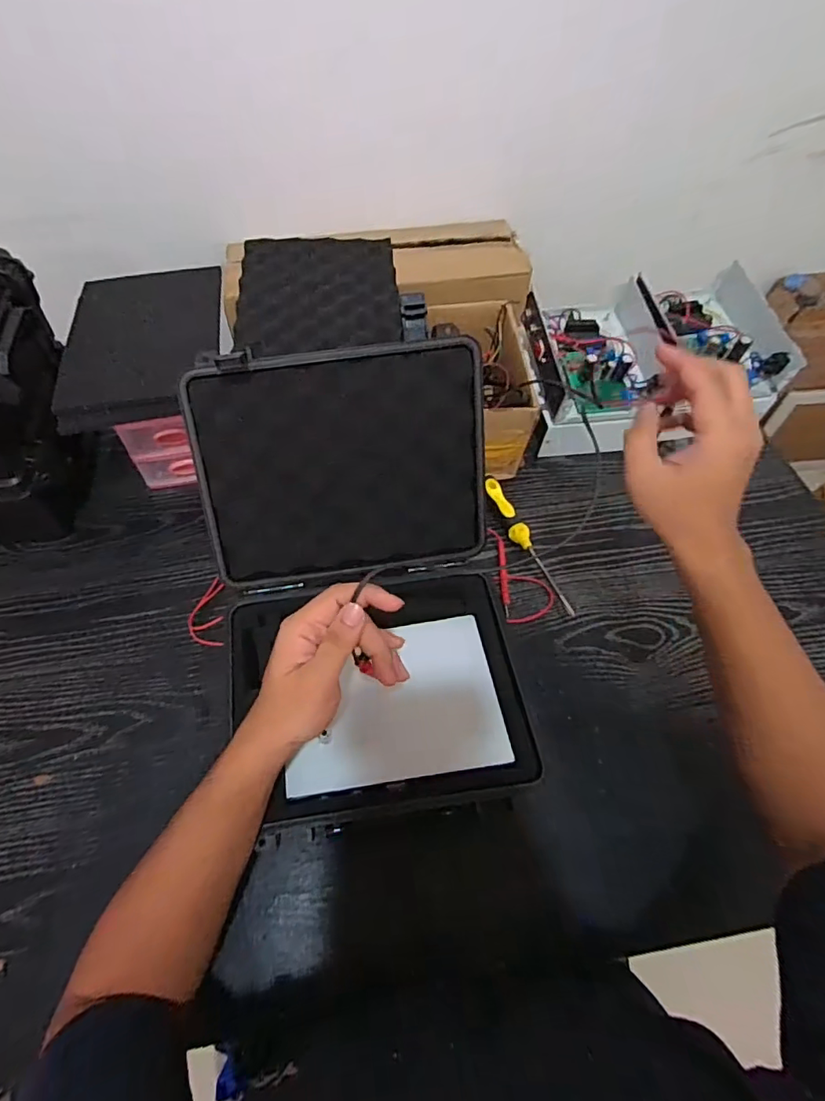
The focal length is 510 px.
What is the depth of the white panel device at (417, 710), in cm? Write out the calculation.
Endpoints: (284, 776), (510, 738)
True span ≈ 22.4 cm
Span in pixels = √((510 - 284)² + (776 - 738)²) = 229 px
Distance from the camera = focal length · true span / span in pixels = 510 · 22.4 / 229 = 49.9 cm
